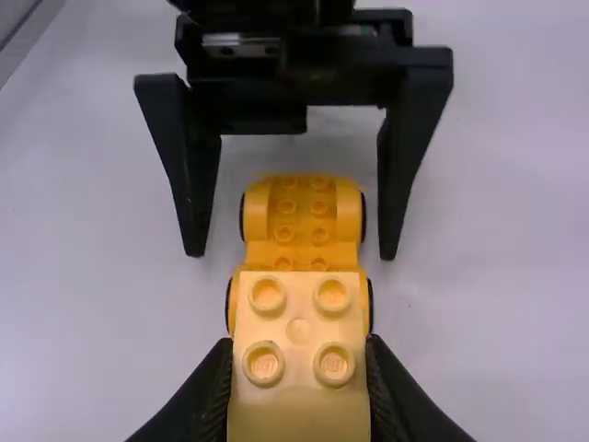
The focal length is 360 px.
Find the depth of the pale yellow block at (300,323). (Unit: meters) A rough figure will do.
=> Approximately 0.09 m.
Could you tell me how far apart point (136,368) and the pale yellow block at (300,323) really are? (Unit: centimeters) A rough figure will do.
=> The distance is about 11 cm.
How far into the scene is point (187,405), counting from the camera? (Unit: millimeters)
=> About 61 mm from the camera.
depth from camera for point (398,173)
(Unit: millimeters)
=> Estimated at 151 mm.
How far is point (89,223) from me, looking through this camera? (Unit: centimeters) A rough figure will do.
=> Point (89,223) sits about 21 cm away.
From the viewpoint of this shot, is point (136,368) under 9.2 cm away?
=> no
